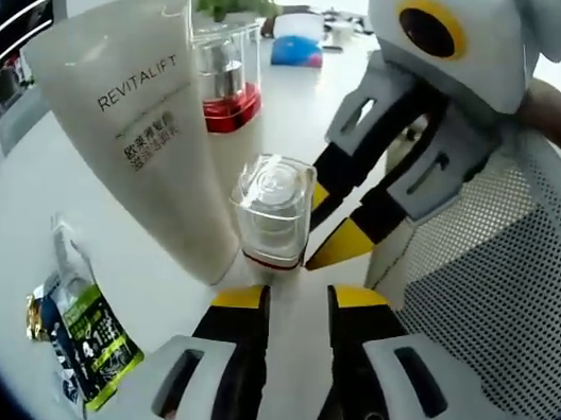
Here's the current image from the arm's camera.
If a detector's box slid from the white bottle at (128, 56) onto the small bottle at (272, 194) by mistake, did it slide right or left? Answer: right
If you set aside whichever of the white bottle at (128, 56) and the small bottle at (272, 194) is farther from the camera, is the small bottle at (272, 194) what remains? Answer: no
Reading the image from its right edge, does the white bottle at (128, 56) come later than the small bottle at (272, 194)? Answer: yes
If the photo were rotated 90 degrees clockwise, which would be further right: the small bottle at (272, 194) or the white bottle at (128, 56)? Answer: the white bottle
